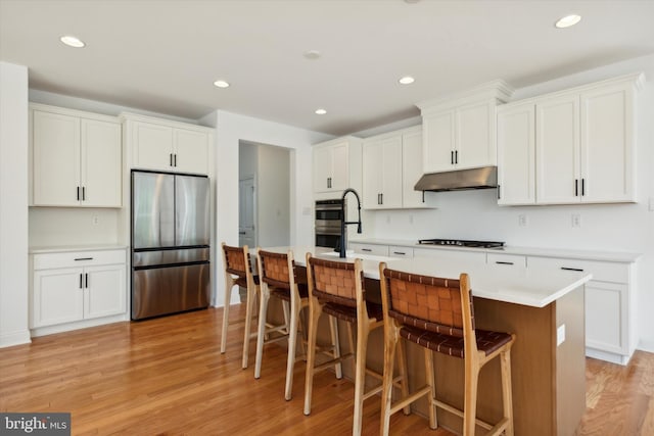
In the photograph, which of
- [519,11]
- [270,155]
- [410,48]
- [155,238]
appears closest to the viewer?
[519,11]

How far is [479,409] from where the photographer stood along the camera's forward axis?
1.80 m

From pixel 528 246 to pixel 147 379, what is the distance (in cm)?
377

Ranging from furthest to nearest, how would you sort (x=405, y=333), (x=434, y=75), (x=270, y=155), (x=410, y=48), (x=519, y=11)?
(x=270, y=155) → (x=434, y=75) → (x=410, y=48) → (x=519, y=11) → (x=405, y=333)

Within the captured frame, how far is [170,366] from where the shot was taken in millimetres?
2771

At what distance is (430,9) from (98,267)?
13.2ft

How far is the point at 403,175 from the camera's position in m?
4.71

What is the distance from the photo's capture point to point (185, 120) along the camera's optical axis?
499cm

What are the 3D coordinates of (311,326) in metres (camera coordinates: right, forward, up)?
(-0.09, 2.08, -0.65)

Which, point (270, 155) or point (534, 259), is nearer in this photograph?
point (534, 259)

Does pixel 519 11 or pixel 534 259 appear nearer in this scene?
pixel 519 11

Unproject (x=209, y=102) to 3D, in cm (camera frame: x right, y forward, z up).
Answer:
(-144, 429, 142)

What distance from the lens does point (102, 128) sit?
13.3 ft

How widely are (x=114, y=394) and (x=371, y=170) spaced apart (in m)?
3.98

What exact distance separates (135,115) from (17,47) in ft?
4.09

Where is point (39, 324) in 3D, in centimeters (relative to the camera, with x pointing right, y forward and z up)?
(-284, 345, -105)

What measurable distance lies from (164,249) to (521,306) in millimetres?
3791

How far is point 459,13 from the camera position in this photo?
2.41 m

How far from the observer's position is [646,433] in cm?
192

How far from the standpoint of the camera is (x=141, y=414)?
2.10 meters

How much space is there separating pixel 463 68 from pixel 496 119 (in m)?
0.71

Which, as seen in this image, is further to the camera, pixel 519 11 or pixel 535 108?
pixel 535 108

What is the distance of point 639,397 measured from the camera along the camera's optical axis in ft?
7.49
